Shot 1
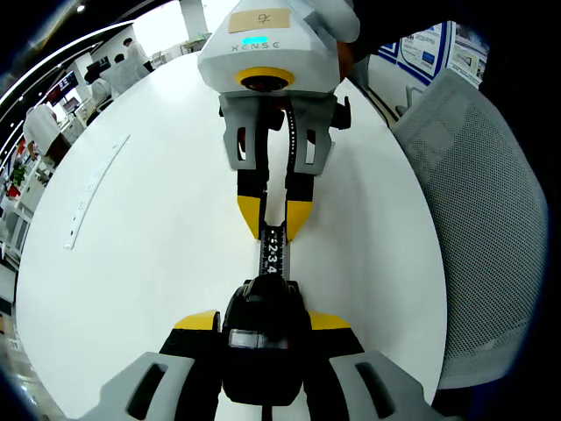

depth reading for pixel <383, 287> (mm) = 151
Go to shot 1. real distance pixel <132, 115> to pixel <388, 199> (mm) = 748
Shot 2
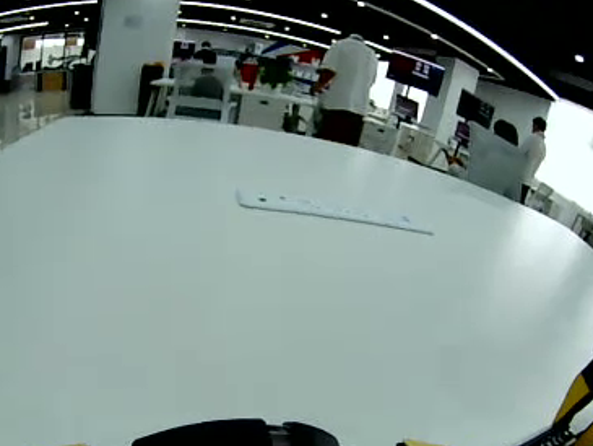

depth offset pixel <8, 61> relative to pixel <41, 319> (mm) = 3682
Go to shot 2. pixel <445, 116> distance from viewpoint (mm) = 5726
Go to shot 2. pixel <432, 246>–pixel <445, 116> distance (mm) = 6234
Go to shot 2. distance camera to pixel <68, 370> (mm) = 148
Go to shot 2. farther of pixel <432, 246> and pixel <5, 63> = pixel <5, 63>
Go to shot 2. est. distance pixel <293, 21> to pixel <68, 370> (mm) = 6780
